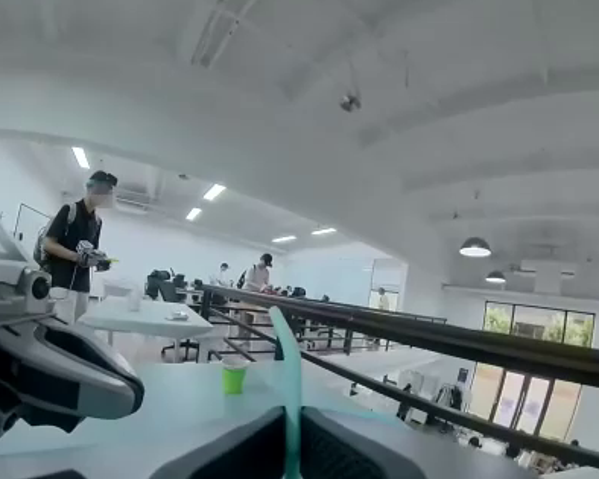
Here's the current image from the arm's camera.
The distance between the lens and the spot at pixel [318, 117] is 357 cm.
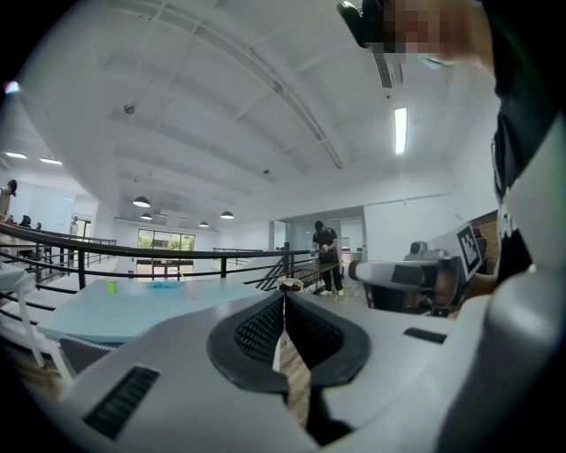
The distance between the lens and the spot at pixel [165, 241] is 540 cm.
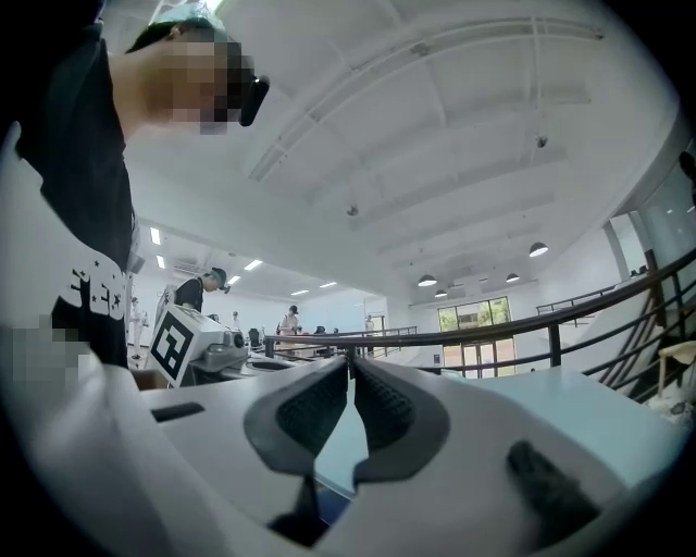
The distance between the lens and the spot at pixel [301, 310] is 643 cm.
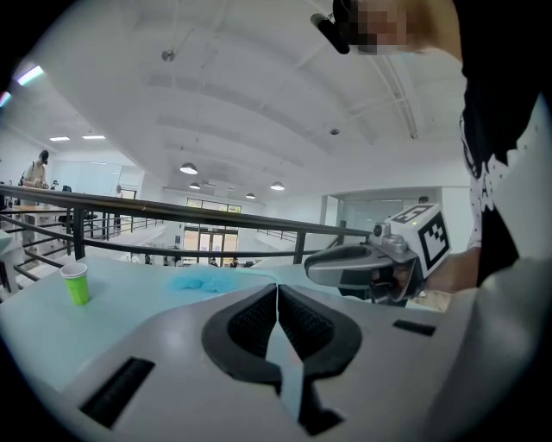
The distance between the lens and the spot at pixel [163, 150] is 404 cm.
